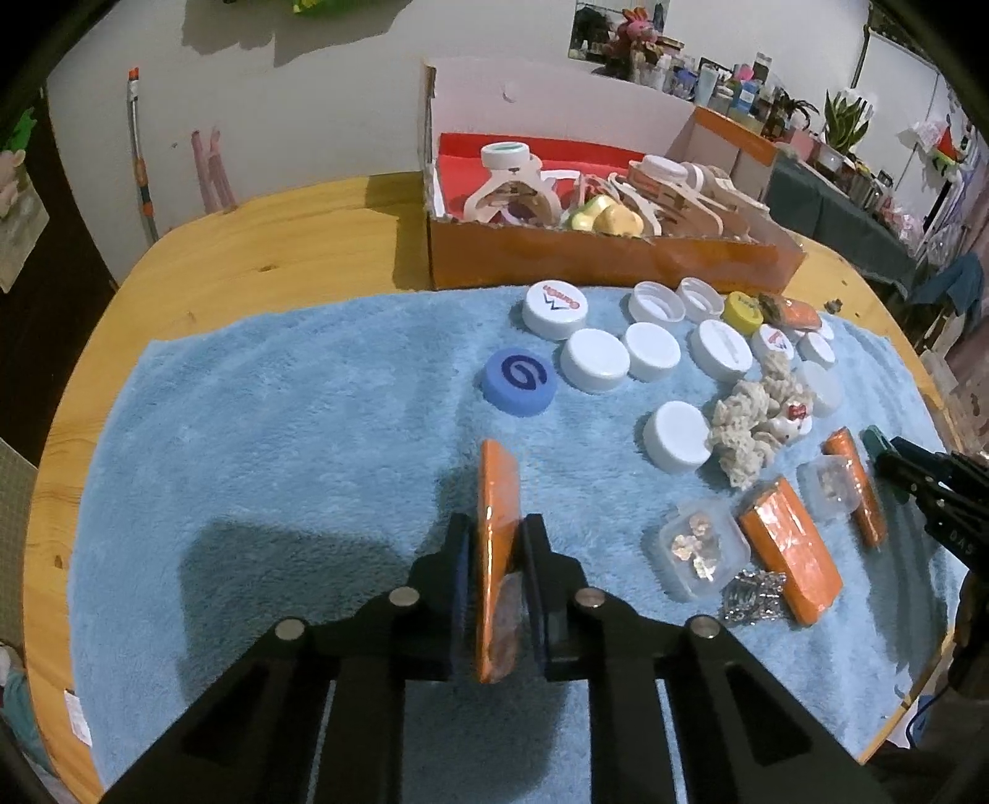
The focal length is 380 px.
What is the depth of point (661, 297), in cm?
19.2
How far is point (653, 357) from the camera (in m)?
0.167
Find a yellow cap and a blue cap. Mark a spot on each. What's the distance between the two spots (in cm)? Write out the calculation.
Yellow cap: at (742, 305), depth ≈ 19.8 cm
Blue cap: at (519, 384), depth ≈ 15.2 cm
Gap in the image plane ≈ 16.2 cm
Depth gap = 19.8 - 15.2 = 4.6 cm
Distance = sqrt(gap in the image plane^2 + depth gap^2) = sqrt(16.2^2 + 4.6^2) = 16.8 cm
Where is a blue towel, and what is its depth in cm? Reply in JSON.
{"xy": [278, 433], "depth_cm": 14.4}
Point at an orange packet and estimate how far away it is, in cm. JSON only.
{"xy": [497, 476], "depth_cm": 11.4}
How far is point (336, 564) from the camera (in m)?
0.121
